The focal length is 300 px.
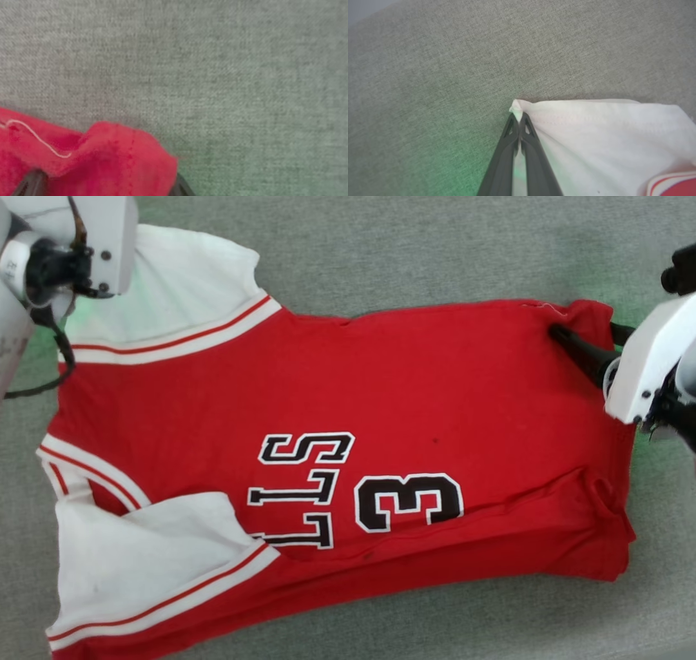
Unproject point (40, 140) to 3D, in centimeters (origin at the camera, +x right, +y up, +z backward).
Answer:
(-4.2, -1.3, -8.9)

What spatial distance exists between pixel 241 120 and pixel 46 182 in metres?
0.065

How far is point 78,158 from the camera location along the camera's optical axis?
0.087m

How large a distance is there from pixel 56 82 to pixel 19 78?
1.4 cm

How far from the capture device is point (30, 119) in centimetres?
9.3

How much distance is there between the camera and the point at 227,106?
10.4cm

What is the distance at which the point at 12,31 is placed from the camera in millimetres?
102

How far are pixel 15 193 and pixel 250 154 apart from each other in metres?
0.073

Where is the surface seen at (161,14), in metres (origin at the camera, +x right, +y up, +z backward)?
(-0.005, 0.029, -0.110)

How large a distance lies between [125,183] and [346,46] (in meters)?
0.083

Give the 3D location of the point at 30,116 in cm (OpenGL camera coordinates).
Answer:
(-4.9, -0.6, -9.5)

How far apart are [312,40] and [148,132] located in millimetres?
61

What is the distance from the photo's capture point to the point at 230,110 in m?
0.104

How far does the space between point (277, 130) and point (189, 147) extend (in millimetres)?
27

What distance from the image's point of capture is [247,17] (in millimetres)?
112

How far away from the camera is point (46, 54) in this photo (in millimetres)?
101

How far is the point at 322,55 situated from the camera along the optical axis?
0.111 m

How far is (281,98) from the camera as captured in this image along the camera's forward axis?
0.348 feet
